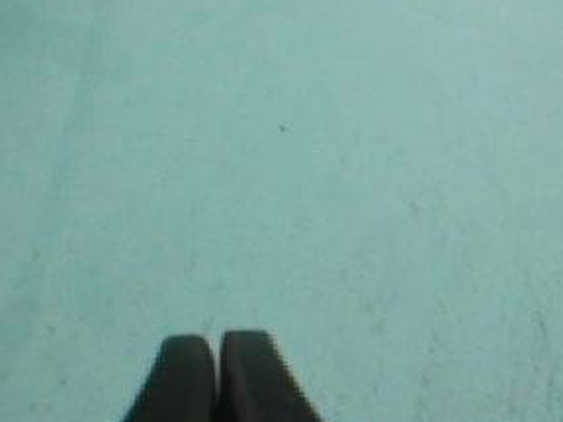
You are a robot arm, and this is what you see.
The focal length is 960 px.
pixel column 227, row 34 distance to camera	362 mm
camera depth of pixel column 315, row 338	347 mm
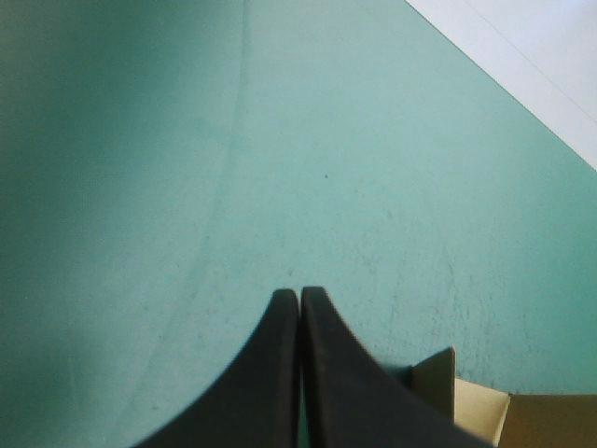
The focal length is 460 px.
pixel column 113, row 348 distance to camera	245 mm
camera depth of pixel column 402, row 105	441 mm
